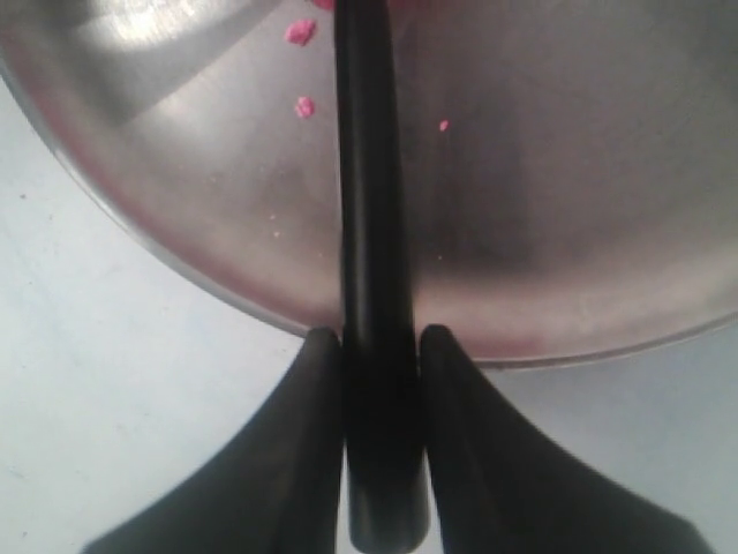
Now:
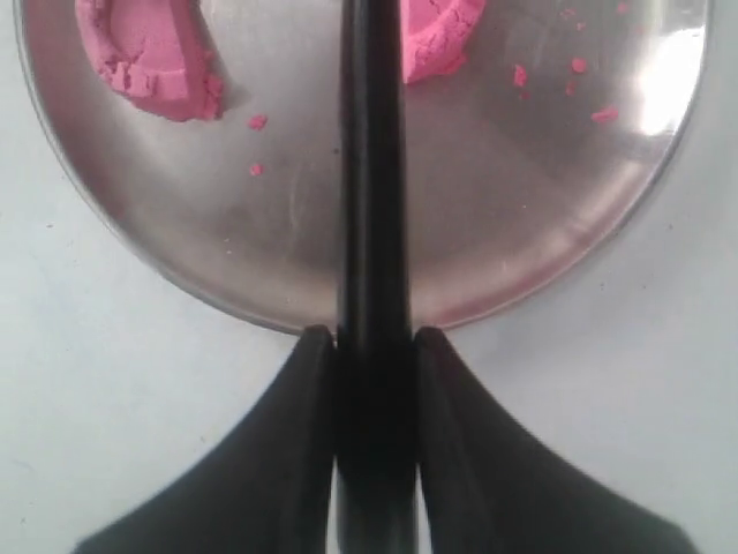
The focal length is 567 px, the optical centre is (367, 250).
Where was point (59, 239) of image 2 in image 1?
[36, 214]
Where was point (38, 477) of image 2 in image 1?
[35, 493]
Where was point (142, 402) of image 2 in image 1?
[145, 424]
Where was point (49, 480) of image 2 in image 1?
[47, 499]
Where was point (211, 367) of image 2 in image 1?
[227, 391]
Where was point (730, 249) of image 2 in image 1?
out of view
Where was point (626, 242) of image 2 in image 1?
out of view
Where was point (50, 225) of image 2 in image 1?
[24, 195]
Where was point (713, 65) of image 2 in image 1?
out of view
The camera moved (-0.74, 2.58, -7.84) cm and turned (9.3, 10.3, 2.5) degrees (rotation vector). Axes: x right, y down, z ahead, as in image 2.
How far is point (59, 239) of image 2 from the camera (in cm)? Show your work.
Match in image 1: (36, 214)
Lens distortion: small
With the camera's turn undone = (36, 214) rotated by (-9.3, -10.3, -2.5) degrees = (-120, 327)
Parallax in x = -120 − 59 = -179 px
Pixels from centre = -120 − 367 = -487 px
Depth = (focal length × move right − pixels from centre × move ahead) / parallax = (567 × (-0.74) − (-487) × (-7.84)) / (-179) = (-419.58 − 3818.08) / (-179) = -4237.66 / (-179) = 23.7 cm
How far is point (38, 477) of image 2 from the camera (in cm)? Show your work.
Match in image 1: (35, 493)
Lens distortion: small
With the camera's turn undone = (35, 493) rotated by (-9.3, -10.3, -2.5) degrees = (-149, 679)
Parallax in y = 679 − 477 = 202 px
Pixels from centre = 679 − 250 = 429 px
Depth = (focal length × move down − pixels from centre × move ahead) / parallax = (567 × 2.58 − 429 × (-7.84)) / 202 = (1462.86 − (-3363.36)) / 202 = 4826.22 / 202 = 23.9 cm
